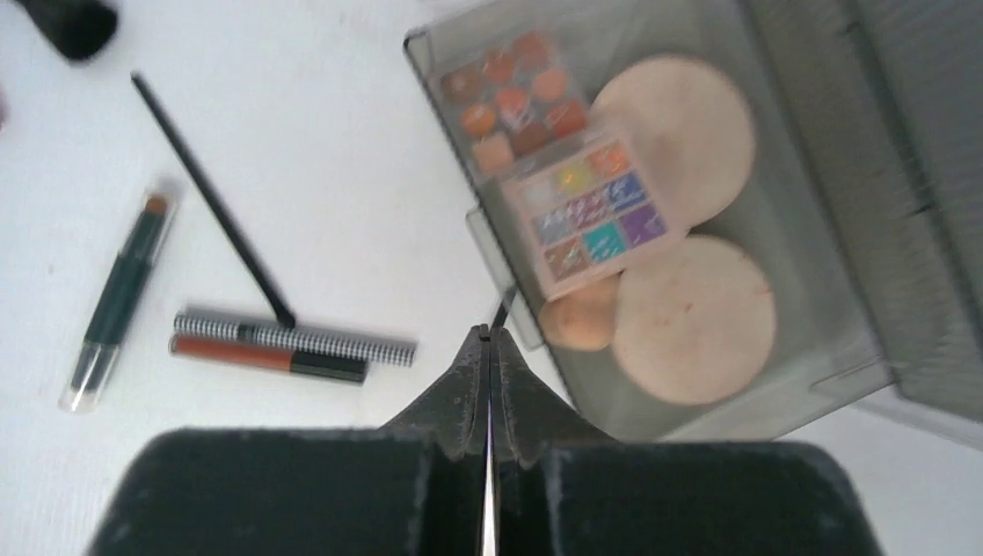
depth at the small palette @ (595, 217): 24 cm.
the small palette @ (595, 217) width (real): 7 cm.
